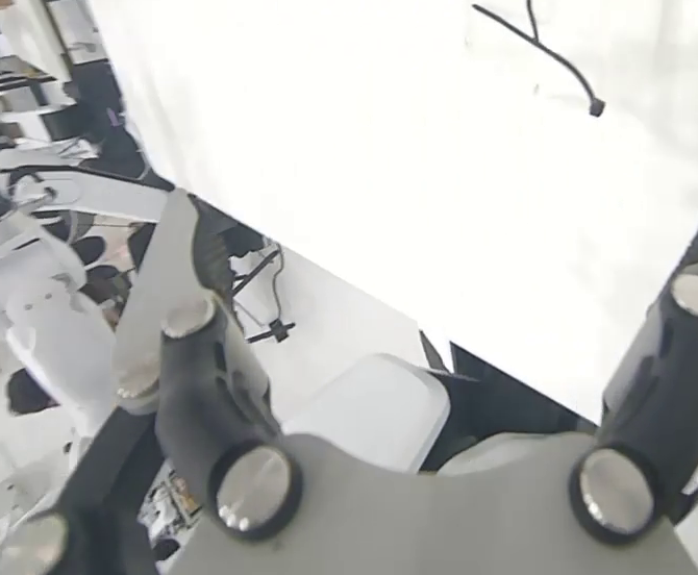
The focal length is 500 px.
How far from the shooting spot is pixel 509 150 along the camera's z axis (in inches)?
8.24

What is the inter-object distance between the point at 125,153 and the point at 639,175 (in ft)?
9.308

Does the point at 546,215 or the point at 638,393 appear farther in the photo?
the point at 546,215

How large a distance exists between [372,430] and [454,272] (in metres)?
0.329

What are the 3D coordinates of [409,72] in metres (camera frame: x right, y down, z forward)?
(0.033, -0.115, 0.236)

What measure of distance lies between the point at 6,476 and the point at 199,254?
633.1 centimetres

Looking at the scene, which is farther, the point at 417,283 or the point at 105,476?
the point at 417,283

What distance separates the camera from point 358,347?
2497mm

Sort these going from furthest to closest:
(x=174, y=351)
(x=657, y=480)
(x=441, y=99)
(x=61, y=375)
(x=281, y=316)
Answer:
(x=281, y=316) → (x=61, y=375) → (x=441, y=99) → (x=174, y=351) → (x=657, y=480)

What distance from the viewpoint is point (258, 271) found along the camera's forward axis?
2753 millimetres

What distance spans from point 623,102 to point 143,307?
0.544 feet

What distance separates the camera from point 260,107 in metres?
0.394

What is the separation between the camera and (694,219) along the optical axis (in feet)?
0.510

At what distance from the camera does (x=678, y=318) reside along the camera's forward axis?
7.0 centimetres

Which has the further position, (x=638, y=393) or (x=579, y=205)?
(x=579, y=205)

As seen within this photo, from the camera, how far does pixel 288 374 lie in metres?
3.656

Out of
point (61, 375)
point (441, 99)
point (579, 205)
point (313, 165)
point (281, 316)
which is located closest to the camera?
point (579, 205)

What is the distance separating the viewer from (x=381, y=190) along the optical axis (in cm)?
31.1

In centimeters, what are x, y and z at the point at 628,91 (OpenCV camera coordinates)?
(10.4, -7.1, 14.9)

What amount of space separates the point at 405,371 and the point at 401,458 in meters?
0.107

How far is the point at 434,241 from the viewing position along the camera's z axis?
0.293m

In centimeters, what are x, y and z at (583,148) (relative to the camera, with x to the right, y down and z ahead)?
(9.9, -5.7, 17.7)

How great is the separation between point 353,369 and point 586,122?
1.726ft
